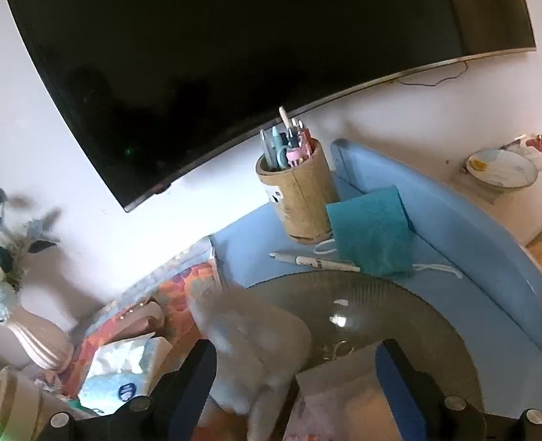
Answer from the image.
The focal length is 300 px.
[request] If I'm looking through this camera, how far away is pixel (95, 331)? Tell me briefly.
[reply] 0.464 m from the camera.
[request] If I'm looking through this camera, how far away is pixel (334, 23)? Tell me briefly.
[reply] 0.342 m from the camera.
[request] If I'm looking through this camera, how far away is pixel (248, 155)? Tell me briefly.
[reply] 0.499 m from the camera.
